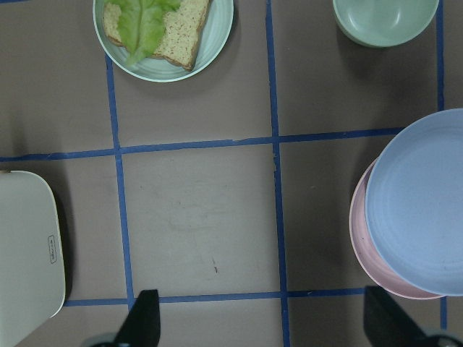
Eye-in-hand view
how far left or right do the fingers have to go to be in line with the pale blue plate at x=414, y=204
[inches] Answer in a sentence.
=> Lining my fingers up with the pale blue plate at x=414, y=204 takes a sideways move of 9.7 in to the right.
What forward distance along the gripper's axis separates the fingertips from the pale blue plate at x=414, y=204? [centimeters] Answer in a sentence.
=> Along where the gripper points, the separation between its tips and the pale blue plate at x=414, y=204 is 32.8 cm.
